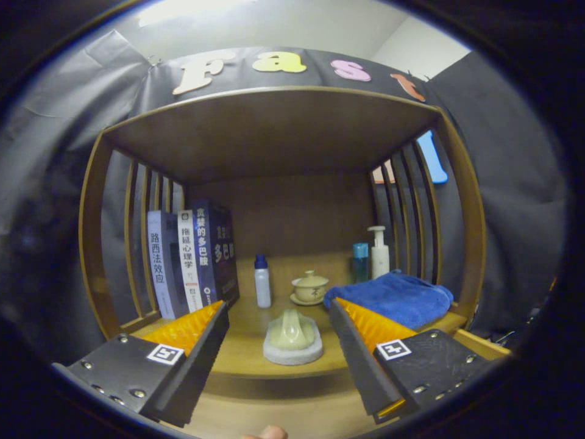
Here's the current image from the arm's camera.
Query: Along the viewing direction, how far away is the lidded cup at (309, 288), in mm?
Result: 392 mm
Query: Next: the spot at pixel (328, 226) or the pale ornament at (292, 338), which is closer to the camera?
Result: the pale ornament at (292, 338)
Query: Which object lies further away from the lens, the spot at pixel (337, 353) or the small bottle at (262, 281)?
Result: the small bottle at (262, 281)
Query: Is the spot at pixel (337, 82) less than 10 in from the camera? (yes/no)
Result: no
